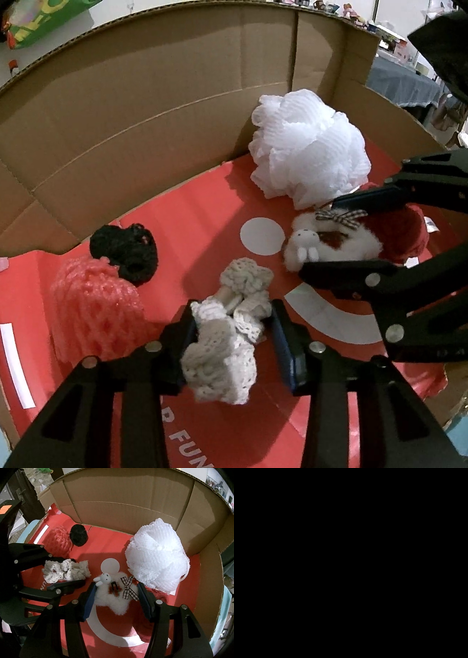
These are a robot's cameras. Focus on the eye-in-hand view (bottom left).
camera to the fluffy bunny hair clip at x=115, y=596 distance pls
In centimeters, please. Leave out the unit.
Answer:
10.9
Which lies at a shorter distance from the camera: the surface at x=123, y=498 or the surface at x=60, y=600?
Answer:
surface at x=123, y=498
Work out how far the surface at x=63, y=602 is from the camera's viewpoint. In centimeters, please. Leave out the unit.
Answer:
12.6
